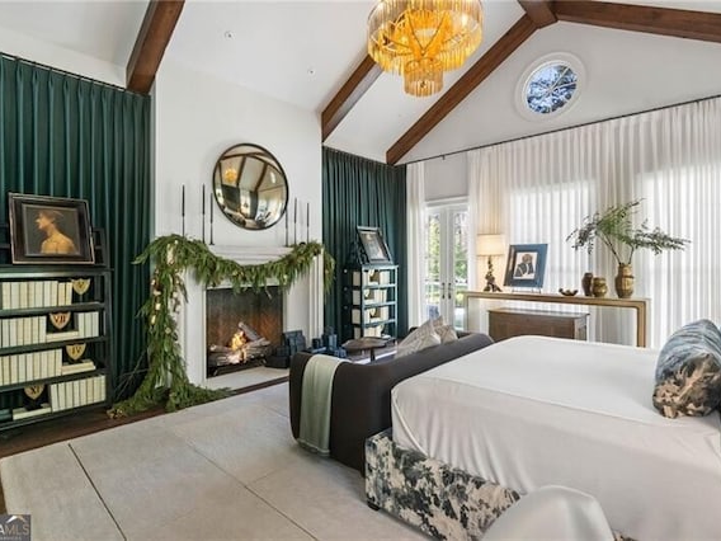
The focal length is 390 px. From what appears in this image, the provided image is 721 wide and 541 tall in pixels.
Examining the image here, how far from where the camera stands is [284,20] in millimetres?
3979

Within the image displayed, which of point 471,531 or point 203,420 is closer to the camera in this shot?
point 471,531

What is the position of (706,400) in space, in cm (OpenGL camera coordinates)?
(121, -45, -138)

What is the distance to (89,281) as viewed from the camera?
11.3ft

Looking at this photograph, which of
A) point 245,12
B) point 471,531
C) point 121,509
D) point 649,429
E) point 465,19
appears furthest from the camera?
point 245,12

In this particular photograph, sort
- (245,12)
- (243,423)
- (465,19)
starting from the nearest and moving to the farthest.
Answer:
1. (465,19)
2. (243,423)
3. (245,12)

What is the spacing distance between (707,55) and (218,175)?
527cm

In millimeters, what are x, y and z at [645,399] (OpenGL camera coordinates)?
(1154, -522, -1599)

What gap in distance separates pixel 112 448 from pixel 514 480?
2627 mm

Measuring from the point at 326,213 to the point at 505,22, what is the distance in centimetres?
337

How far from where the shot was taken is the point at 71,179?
348cm

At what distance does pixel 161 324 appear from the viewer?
375 cm

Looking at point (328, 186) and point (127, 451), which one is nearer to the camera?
point (127, 451)

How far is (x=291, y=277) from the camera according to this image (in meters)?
4.86

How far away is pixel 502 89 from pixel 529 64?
1.44 ft

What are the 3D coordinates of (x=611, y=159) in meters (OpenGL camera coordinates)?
(2.95, 1.31, -4.65)

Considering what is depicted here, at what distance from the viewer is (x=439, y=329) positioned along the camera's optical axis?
2750 mm

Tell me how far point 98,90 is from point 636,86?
566cm

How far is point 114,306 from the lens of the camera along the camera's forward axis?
3.72m

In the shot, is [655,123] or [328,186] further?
[328,186]

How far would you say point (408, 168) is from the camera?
22.1 ft

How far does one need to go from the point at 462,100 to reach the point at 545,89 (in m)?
1.16

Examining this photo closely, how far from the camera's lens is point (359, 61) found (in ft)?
15.7
